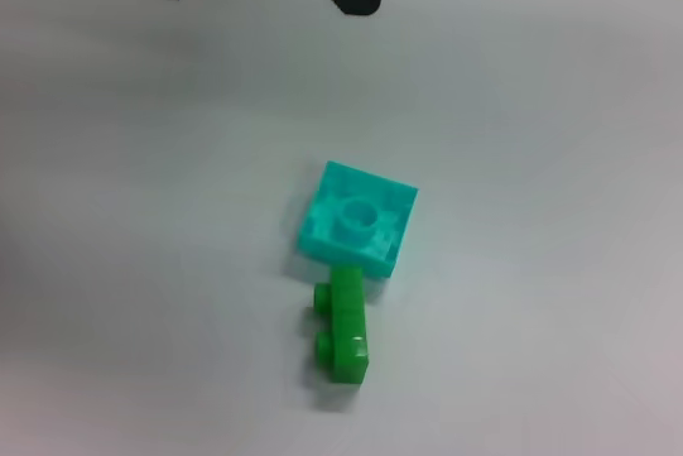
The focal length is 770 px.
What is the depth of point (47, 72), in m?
0.287
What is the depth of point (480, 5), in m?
0.326
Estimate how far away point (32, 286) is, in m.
0.234
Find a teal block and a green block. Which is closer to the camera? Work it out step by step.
Teal block: pixel (359, 214), depth ≈ 24.9 cm
Green block: pixel (342, 346), depth ≈ 21.3 cm
Comparison: 21.3 < 24.9
Closer to the camera: green block
